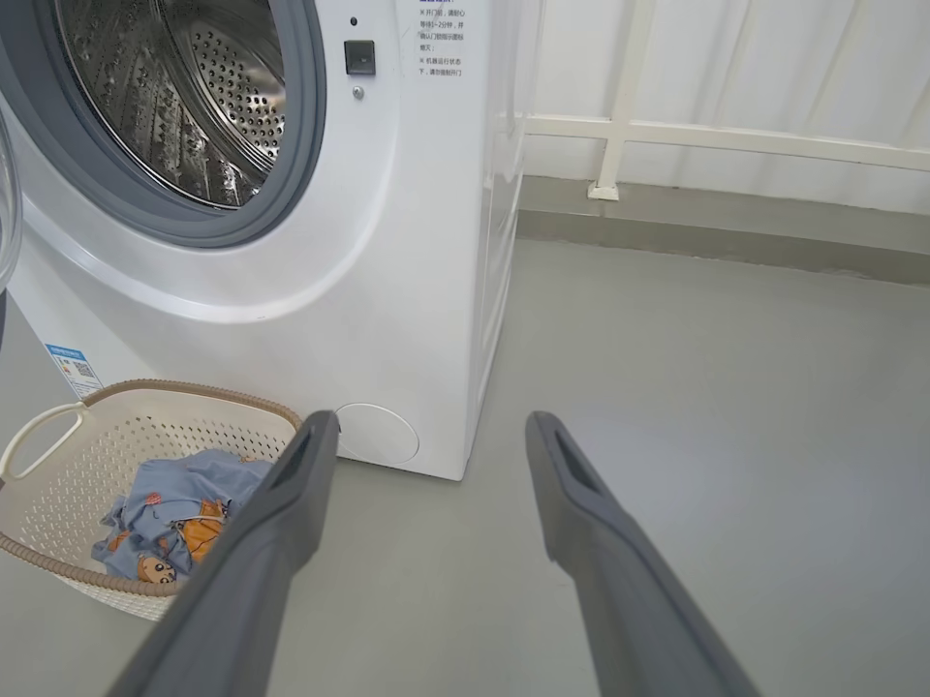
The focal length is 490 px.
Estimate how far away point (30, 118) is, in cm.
41.1
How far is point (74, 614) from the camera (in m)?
0.464
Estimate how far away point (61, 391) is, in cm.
71.2
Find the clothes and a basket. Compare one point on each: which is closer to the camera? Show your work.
Clothes: pixel (178, 523), depth ≈ 42.6 cm
Basket: pixel (86, 455), depth ≈ 51.3 cm
Compare the depths: 42.6 < 51.3
Closer: clothes
